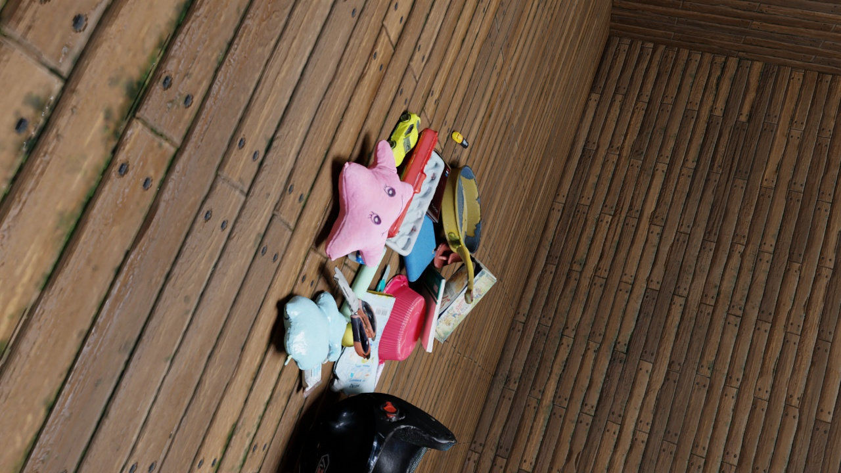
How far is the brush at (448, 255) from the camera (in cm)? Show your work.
Edge pixels: (432, 263), (458, 254)
Physical span across the line of sight: about 6.3 cm
Apparent span = sqrt((458 - 432)^2 + (263 - 254)^2) = 28 px
Focal length: about 600 px
Distance = focal length * physical span / apparent span = 600 * 6.3 / 28 = 135.0 cm
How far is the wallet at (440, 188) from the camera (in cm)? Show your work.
Edge pixels: (445, 161), (432, 220)
Physical span across the line of sight: about 11.9 cm
Apparent span = sqrt((445 - 432)^2 + (220 - 161)^2) = 60 px
Distance = focal length * physical span / apparent span = 600 * 11.9 / 60 = 119.0 cm
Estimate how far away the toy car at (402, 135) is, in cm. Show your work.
Edge pixels: (419, 117), (395, 164)
Physical span across the line of sight: about 8.7 cm
Apparent span = sqrt((419 - 395)^2 + (164 - 117)^2) = 53 px
Distance = focal length * physical span / apparent span = 600 * 8.7 / 53 = 98.5 cm
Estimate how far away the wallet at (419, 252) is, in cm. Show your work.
Edge pixels: (434, 226), (407, 278)
Physical span across the line of sight: about 11.5 cm
Apparent span = sqrt((434 - 407)^2 + (278 - 226)^2) = 59 px
Distance = focal length * physical span / apparent span = 600 * 11.5 / 59 = 116.9 cm
